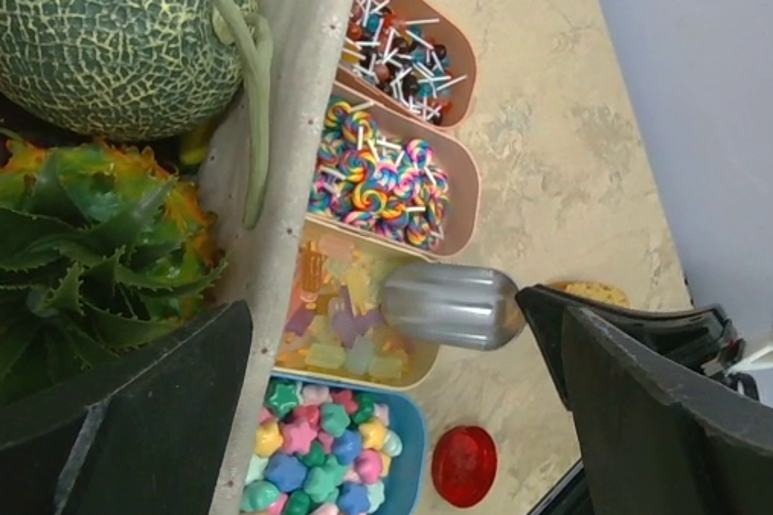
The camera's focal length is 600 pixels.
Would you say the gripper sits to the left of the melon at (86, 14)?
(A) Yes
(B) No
B
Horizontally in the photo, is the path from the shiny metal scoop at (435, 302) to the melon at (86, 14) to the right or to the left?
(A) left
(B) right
A
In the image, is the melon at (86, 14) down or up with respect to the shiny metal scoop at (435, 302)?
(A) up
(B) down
A
